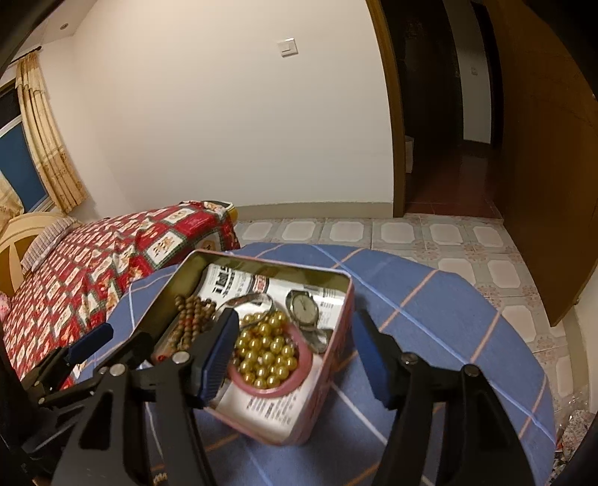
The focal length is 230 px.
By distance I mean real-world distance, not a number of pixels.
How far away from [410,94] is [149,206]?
298.5 cm

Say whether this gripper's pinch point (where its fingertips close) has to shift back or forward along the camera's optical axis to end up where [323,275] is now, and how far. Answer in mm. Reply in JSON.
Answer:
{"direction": "forward", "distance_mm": 82}

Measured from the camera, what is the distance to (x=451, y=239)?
3.419ft

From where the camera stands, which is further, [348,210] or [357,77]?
[348,210]

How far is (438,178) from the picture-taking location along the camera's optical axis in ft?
5.118

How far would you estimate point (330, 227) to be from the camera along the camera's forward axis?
1375 mm

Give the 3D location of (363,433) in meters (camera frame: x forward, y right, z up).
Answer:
(0.130, 0.055, -0.137)

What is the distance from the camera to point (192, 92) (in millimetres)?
1060

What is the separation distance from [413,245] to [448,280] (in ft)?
3.313

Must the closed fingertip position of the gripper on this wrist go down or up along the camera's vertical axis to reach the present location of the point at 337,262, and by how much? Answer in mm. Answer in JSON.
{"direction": "up", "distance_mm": 28}

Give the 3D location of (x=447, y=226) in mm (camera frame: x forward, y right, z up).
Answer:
(1123, 925, 171)

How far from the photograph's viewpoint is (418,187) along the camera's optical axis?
1.503 m

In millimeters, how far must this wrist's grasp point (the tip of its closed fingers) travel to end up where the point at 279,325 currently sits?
75

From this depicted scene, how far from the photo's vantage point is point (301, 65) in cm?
85.4

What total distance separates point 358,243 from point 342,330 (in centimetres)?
109.2

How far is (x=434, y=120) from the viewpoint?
74.92 inches

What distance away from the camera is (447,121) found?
1.846m

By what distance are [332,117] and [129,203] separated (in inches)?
84.30

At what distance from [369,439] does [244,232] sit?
1.516 meters

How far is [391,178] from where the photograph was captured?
115.5 cm

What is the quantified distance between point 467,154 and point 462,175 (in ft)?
2.630

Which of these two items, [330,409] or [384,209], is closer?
[330,409]

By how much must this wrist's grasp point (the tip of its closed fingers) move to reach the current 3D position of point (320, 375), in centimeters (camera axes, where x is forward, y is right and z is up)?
(0.7, 1.8, -4.3)

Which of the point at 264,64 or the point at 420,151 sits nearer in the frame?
the point at 264,64

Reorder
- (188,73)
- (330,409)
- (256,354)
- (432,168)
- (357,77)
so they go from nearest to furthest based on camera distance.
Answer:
(330,409)
(256,354)
(357,77)
(188,73)
(432,168)

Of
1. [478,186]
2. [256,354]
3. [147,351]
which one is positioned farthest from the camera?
[478,186]

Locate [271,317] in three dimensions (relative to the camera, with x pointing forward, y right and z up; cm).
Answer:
(20.1, -1.8, -5.6)
